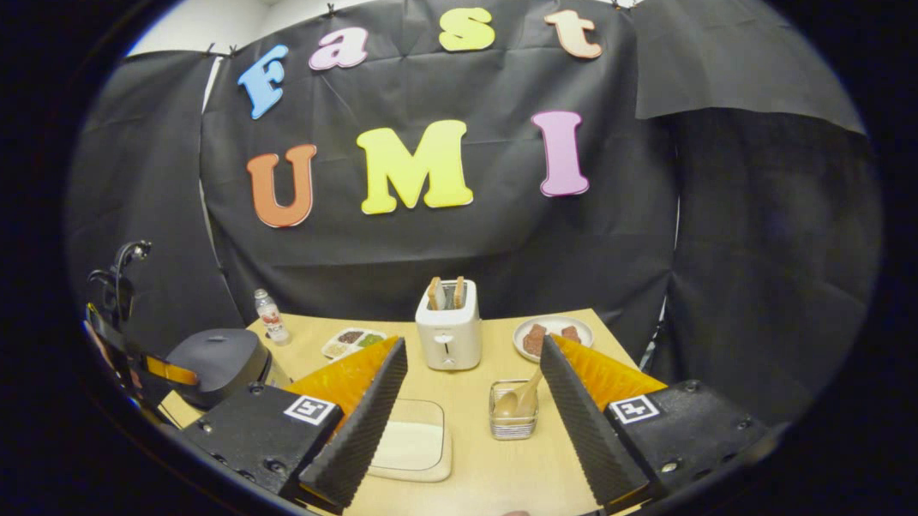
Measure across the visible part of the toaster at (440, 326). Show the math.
Physical size ~ 12.5 cm
Opposite edges: (418, 329), (479, 323)
Size in pixels = sqrt((479 - 418)**2 + (329 - 323)**2) = 61 px
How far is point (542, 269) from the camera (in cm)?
89.2
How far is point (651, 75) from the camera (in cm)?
76.0
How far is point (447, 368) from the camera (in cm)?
53.8
